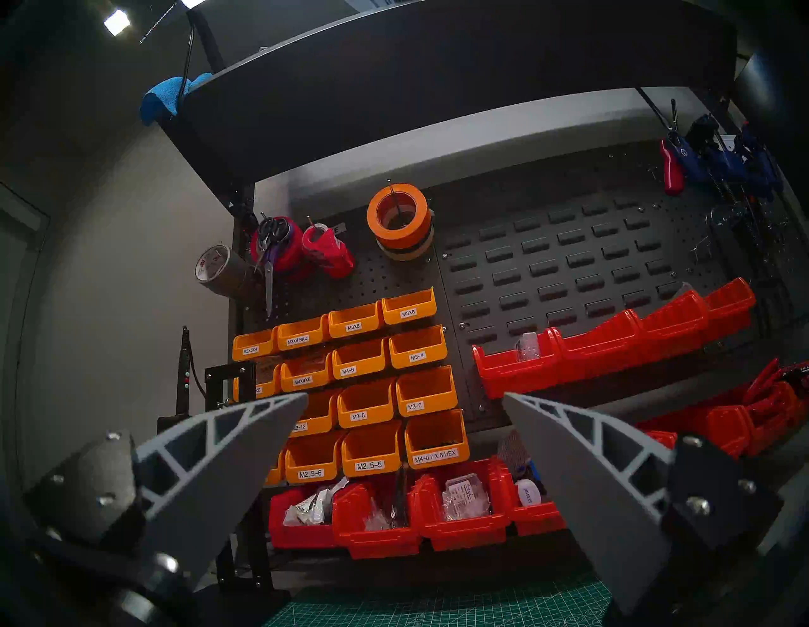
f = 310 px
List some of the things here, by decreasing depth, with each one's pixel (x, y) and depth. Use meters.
- orange tape roll: [399, 216], 0.595 m
- grey tape roll: [219, 269], 0.534 m
- blue cloth: [161, 99], 0.474 m
- clear plastic bag: [527, 347], 0.406 m
- clear plastic bag: [465, 496], 0.400 m
- clear plastic bag: [377, 520], 0.383 m
- red plastic bin: [500, 373], 0.378 m
- red plastic bin: [350, 511], 0.367 m
- red plastic bin: [613, 345], 0.358 m
- red plastic bin: [322, 536], 0.351 m
- red plastic bin: [424, 498], 0.349 m
- red plastic bin: [679, 326], 0.345 m
- green cutting mat: [347, 609], 0.337 m
- white bottle: [529, 494], 0.322 m
- red plastic bin: [543, 517], 0.298 m

